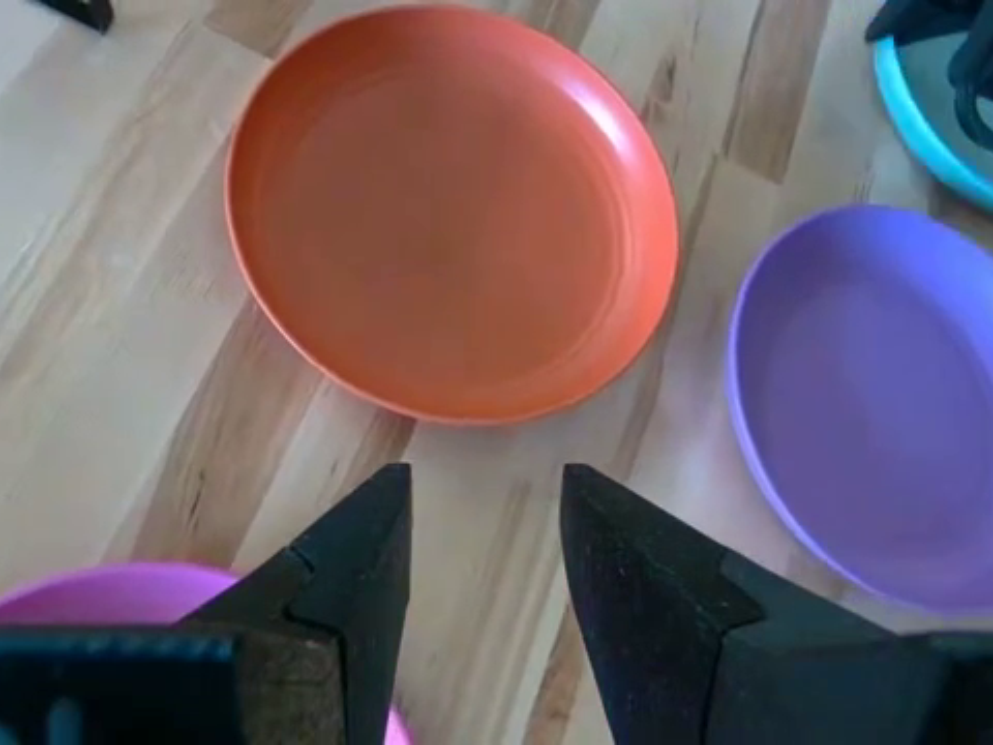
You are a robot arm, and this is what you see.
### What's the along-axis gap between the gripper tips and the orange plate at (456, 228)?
approximately 21.9 cm

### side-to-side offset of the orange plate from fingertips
left: 0.1 cm

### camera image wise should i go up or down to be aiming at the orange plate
up

